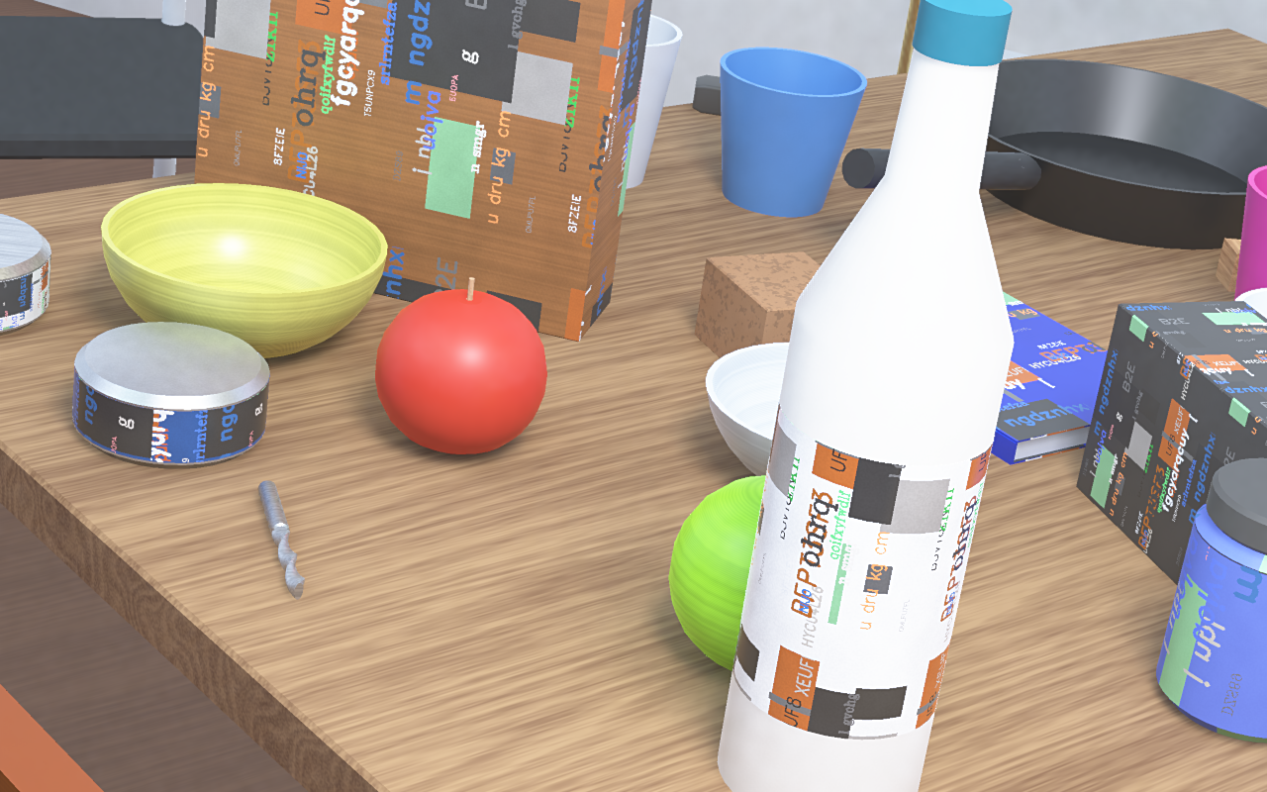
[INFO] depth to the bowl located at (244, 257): 129.0 centimeters
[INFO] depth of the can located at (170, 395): 110.1 centimeters
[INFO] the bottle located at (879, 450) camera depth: 86.7 centimeters
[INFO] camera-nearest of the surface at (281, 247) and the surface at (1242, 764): the surface at (1242, 764)
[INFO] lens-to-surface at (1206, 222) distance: 151.7 centimeters
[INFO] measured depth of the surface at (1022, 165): 150.1 centimeters
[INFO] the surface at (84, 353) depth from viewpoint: 112.7 centimeters
